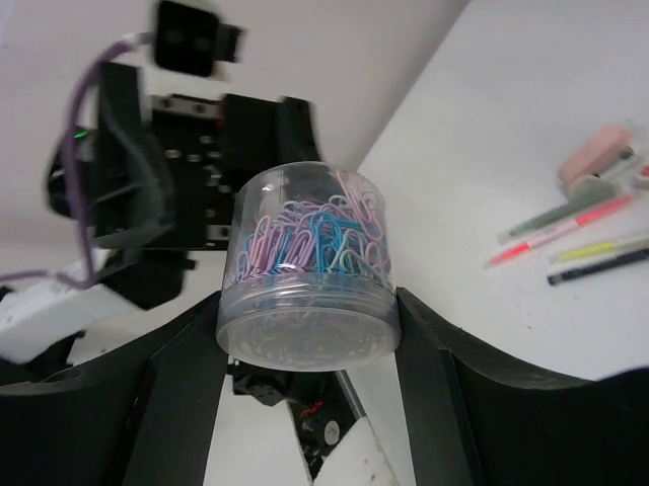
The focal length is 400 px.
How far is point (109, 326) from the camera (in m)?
0.765
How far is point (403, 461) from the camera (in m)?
0.429
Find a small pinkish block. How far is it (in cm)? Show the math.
Location: (600, 152)
Edges: (585, 144), (604, 167)
Size in the image = √((604 - 585)² + (167 - 144)²) = 30 px
Real size ≈ 2.7 cm
Distance = focal length × real size / size in the image = 400 × 2.7 / 30 = 36.0 cm
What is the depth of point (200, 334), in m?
0.110
